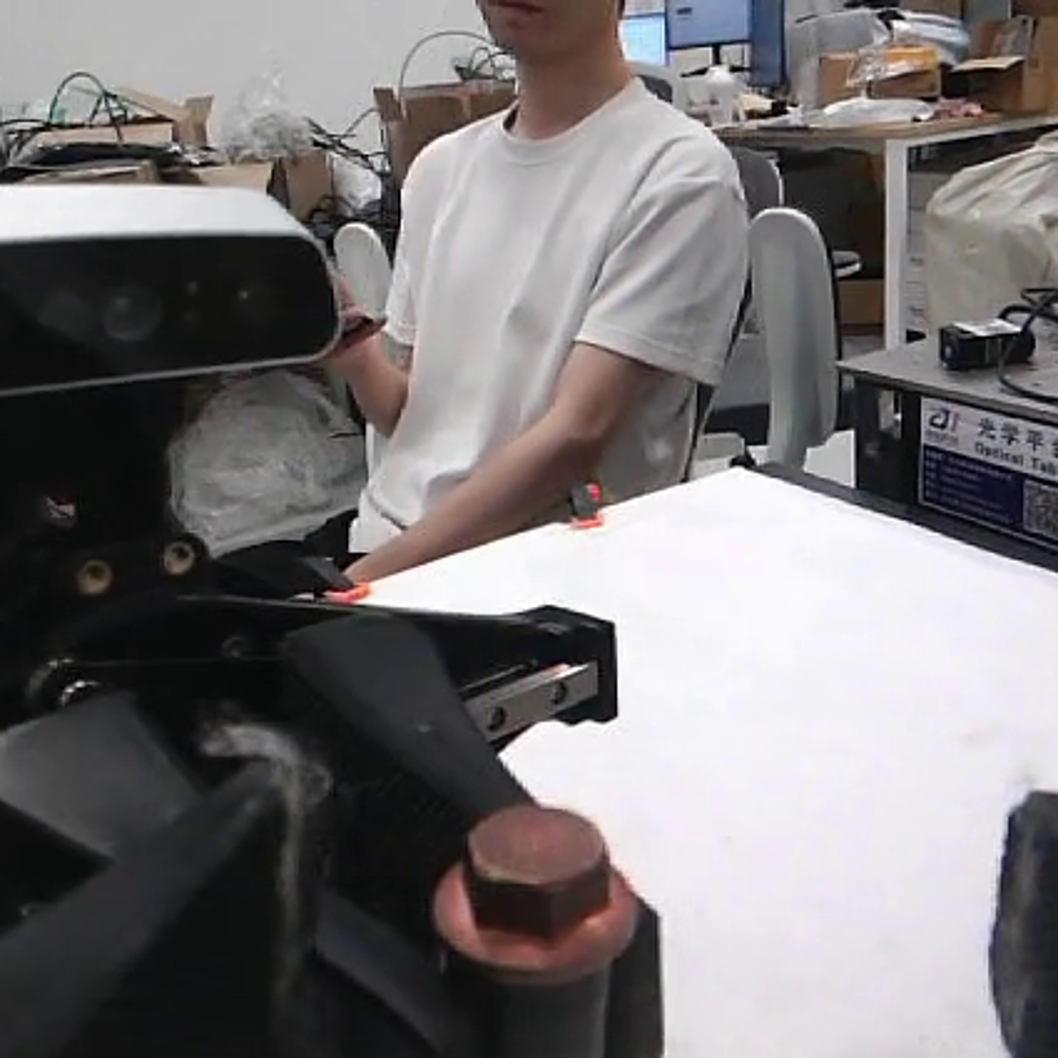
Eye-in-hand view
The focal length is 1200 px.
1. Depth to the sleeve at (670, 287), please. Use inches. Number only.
37
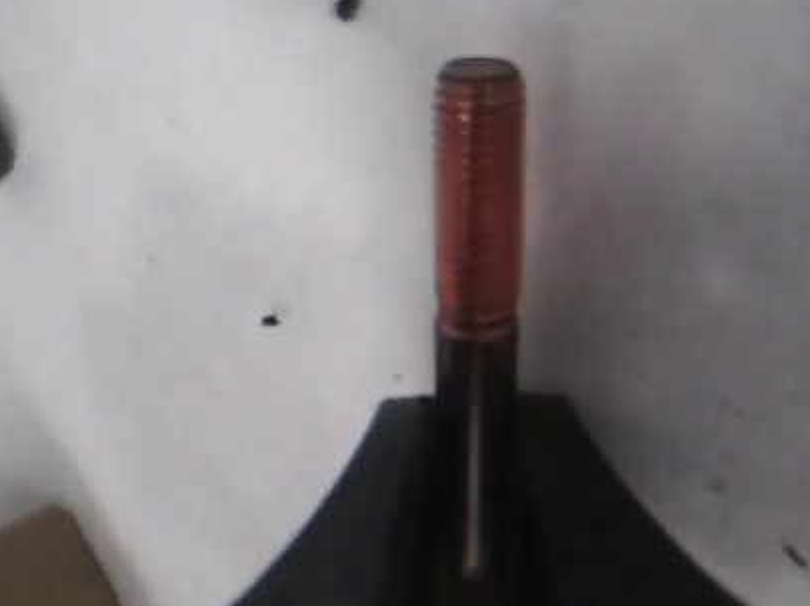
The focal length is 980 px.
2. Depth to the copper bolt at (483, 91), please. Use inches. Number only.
4
